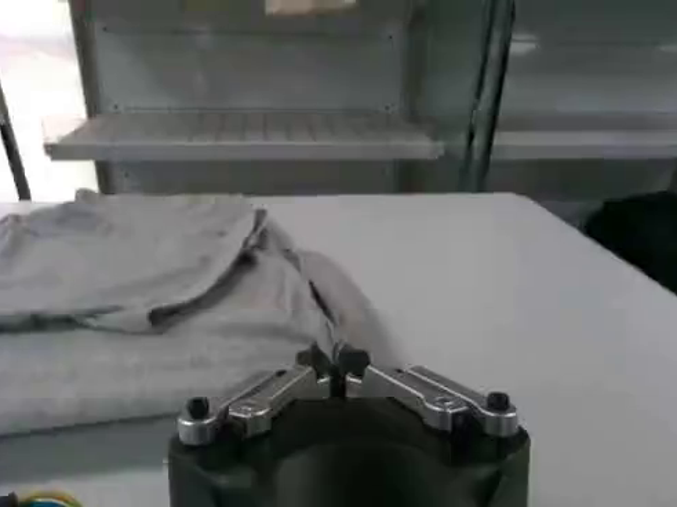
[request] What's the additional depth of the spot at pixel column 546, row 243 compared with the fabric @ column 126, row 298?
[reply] 12.9 cm
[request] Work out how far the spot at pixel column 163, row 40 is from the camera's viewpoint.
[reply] 125.1 cm
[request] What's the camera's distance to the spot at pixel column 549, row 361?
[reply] 28.9 cm
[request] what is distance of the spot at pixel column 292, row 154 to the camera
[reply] 104.9 cm
